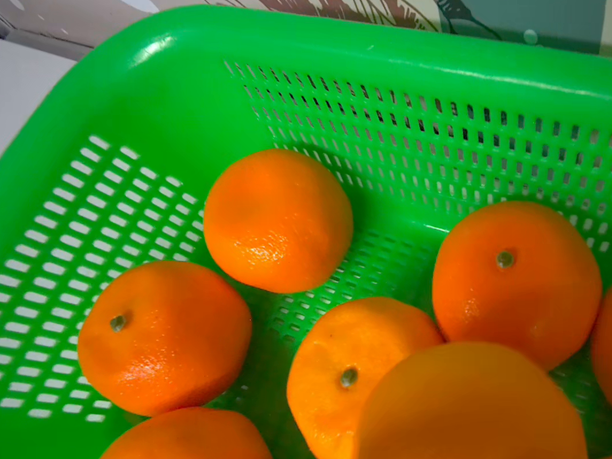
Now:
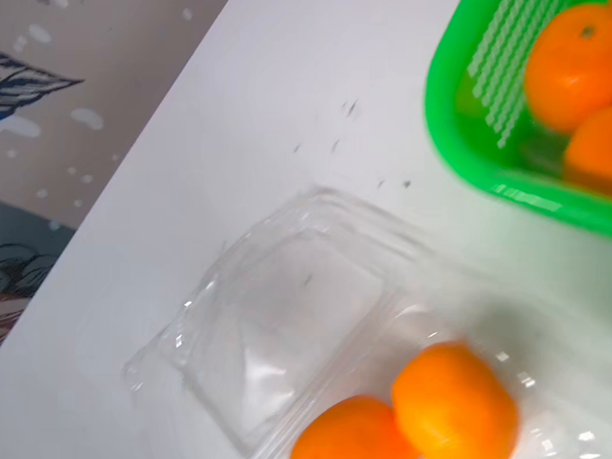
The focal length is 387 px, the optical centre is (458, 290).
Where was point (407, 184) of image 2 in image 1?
hidden
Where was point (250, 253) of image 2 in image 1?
out of view
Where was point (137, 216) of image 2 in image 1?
out of view
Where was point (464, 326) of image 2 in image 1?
out of view
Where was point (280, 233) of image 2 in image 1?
out of view
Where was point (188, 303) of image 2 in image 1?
out of view
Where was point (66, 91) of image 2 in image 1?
out of view
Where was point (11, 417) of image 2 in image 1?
out of view
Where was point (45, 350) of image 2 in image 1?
out of view
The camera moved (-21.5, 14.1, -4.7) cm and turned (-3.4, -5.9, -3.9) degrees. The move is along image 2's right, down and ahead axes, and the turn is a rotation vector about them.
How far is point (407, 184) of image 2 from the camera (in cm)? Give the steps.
Match in image 1: hidden, so can't triangulate
Depth by eye ~ 32.1 cm
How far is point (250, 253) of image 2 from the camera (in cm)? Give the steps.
Match in image 1: out of view, so can't triangulate
Depth by eye ~ 34.1 cm
